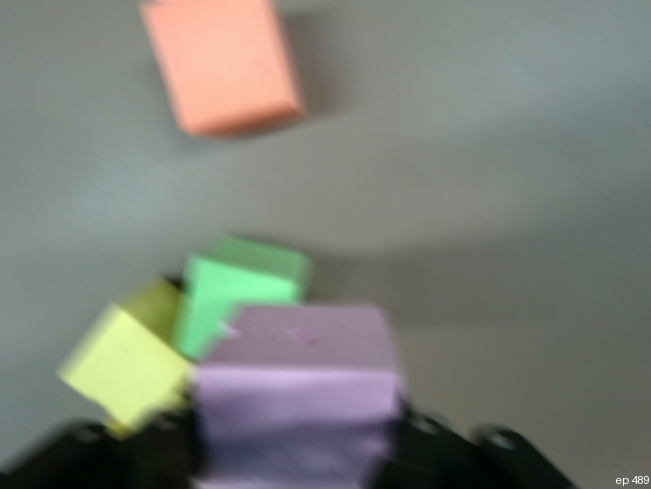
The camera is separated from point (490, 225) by 10 inches.
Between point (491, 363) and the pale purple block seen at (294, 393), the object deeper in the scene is point (491, 363).
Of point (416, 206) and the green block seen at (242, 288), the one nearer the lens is the green block seen at (242, 288).
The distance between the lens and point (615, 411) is 11 inches.
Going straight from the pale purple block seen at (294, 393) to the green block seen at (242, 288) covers 4 inches.
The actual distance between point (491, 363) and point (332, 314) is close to 7 inches.
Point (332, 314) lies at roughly 7 inches from the camera.
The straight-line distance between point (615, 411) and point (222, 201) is 13 inches.
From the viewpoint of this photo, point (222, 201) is 11 inches away.
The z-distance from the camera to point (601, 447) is 12 inches.
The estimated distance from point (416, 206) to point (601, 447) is 9 inches.
